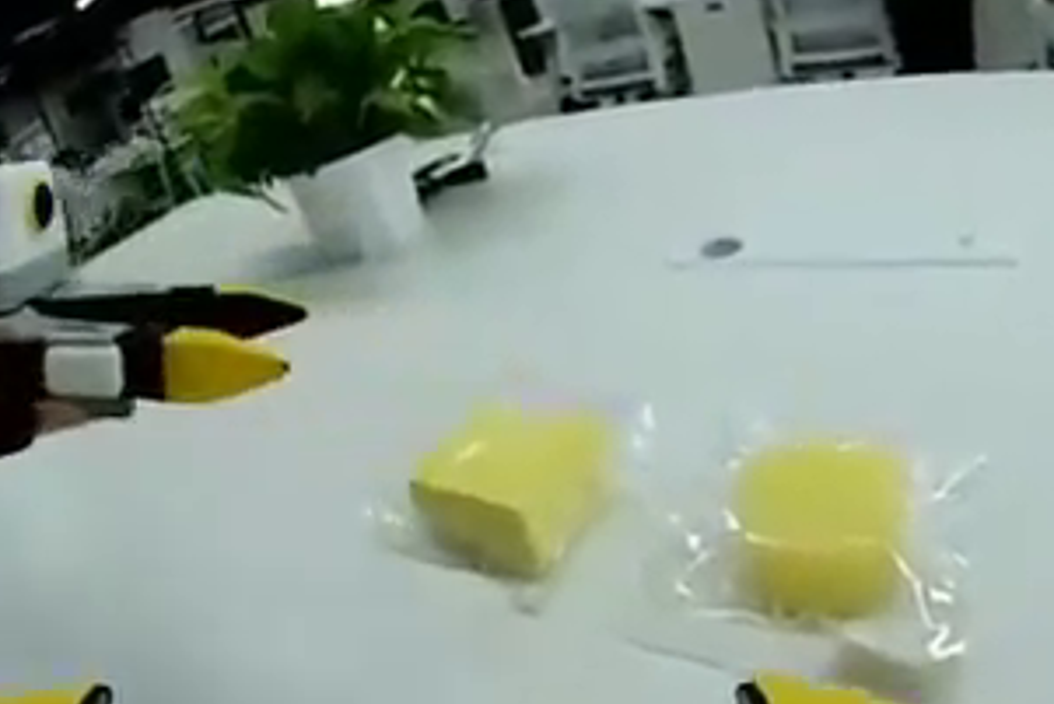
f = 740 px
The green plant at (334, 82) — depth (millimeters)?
762
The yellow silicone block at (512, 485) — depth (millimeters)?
354
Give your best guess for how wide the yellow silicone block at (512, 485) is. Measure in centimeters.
9.7
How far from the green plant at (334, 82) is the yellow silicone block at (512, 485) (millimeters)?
570
